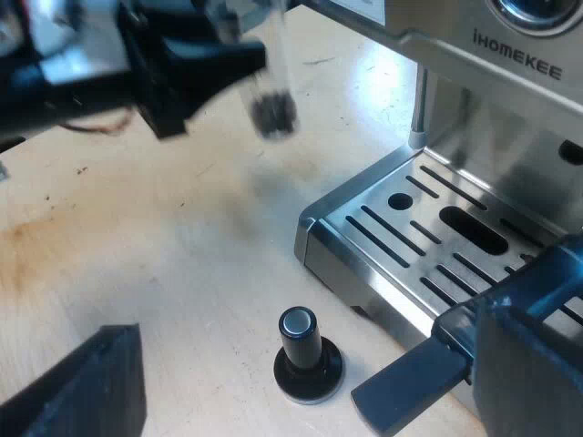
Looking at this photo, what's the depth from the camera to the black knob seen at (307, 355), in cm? It's about 37.0 cm away.
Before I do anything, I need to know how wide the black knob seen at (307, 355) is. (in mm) Something like 46 mm.
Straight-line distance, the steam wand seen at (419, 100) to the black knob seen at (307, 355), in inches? ~7.8 in
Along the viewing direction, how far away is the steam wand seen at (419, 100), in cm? Estimated at 40.6 cm.
